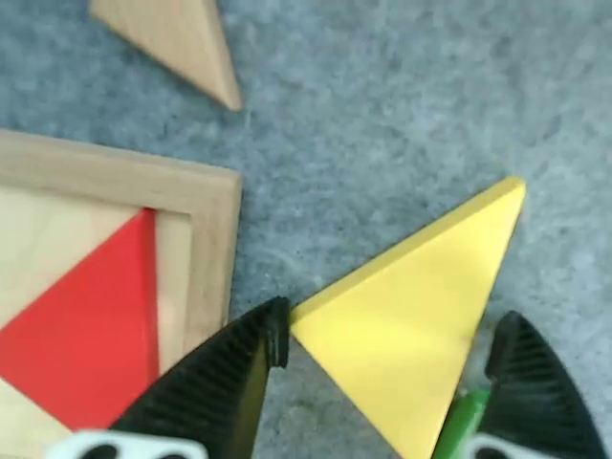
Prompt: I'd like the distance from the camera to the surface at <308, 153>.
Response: Somewhere near 108mm.

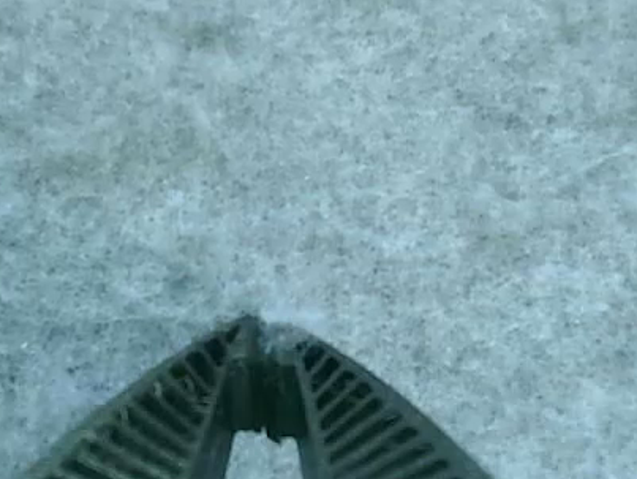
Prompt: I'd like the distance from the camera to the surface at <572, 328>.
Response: Somewhere near 148mm.

